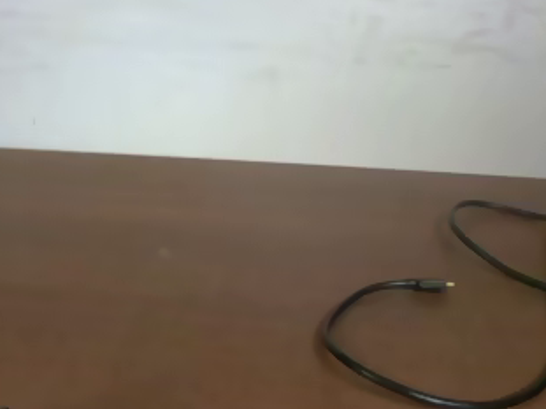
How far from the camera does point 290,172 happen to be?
2.006 ft

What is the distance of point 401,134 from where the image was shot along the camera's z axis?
0.60m

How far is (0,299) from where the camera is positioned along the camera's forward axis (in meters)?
0.41

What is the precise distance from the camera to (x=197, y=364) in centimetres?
35.0

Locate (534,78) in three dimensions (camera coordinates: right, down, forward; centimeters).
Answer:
(26.0, -12.5, 55.9)

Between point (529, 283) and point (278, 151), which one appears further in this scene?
point (278, 151)

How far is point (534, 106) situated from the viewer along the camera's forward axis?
1.873ft

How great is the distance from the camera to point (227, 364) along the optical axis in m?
0.35

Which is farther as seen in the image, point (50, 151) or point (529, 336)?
point (50, 151)

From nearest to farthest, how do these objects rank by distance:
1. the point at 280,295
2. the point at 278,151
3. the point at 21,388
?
the point at 21,388 → the point at 280,295 → the point at 278,151

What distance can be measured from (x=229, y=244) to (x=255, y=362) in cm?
14.7

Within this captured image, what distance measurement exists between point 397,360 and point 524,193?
0.988 ft

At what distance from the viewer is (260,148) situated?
0.63 metres

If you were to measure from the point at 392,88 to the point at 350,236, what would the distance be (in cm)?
18.0

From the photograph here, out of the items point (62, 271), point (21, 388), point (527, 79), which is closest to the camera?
point (21, 388)

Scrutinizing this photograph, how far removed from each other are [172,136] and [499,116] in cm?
34.7

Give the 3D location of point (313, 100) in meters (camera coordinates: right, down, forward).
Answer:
(0.043, -0.107, 0.599)

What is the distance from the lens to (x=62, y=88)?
24.78 inches

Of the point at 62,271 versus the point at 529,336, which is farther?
the point at 62,271

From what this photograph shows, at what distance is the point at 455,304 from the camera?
404 mm

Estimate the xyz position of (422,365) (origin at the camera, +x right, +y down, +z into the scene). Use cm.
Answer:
(9.4, 10.1, 34.6)

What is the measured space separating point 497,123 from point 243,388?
0.41 m

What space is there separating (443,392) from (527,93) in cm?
36.3
